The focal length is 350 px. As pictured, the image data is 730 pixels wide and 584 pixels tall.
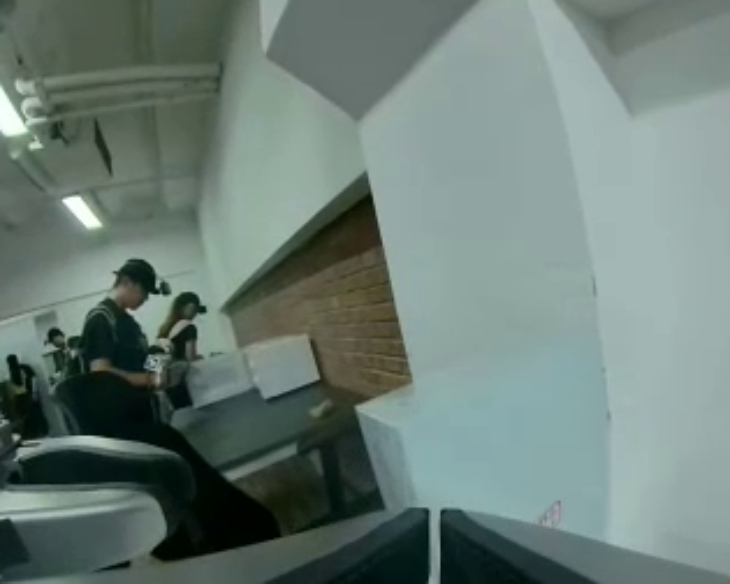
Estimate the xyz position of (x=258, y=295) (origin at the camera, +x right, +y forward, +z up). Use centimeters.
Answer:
(-89.5, 297.0, -2.1)

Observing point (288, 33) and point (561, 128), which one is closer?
point (561, 128)

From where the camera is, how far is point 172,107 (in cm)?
308.2

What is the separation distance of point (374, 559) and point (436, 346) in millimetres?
506

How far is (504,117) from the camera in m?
0.361

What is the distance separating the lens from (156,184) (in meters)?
4.530

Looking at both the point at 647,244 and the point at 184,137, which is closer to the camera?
the point at 647,244

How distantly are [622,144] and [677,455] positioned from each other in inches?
18.02

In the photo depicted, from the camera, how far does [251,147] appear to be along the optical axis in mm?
1693

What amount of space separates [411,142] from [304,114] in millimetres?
653

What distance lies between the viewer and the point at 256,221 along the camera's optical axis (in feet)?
5.990

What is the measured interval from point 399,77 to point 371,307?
0.779m

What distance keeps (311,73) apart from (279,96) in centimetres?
75.0

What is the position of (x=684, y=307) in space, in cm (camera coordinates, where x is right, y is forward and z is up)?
(41.5, 34.1, -0.8)

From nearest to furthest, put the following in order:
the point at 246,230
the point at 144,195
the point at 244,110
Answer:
the point at 244,110 → the point at 246,230 → the point at 144,195

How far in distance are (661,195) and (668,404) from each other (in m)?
0.290

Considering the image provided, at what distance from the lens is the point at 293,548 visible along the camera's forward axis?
77 mm

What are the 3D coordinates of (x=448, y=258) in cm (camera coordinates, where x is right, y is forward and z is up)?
(11.9, 49.7, 5.0)

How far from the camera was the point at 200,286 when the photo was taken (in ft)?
17.285

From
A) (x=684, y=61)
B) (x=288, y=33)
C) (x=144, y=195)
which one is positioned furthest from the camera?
(x=144, y=195)

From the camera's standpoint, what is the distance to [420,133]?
1.643ft

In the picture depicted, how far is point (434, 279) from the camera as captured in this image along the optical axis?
538 mm

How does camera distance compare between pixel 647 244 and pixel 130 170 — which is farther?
pixel 130 170
